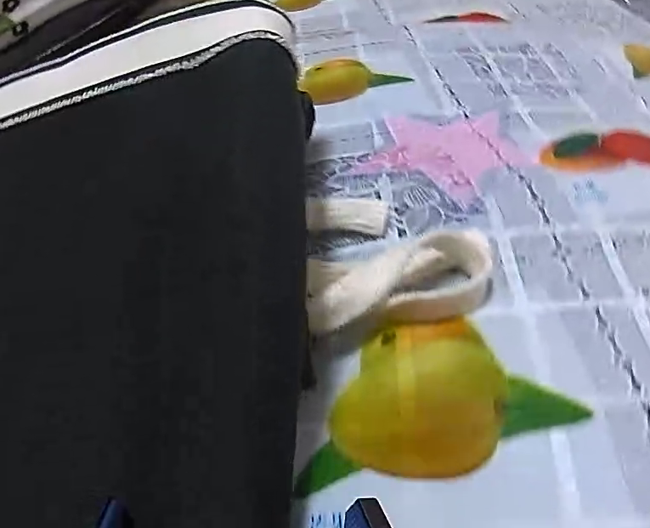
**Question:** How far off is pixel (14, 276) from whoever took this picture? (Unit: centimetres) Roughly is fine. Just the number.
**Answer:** 16

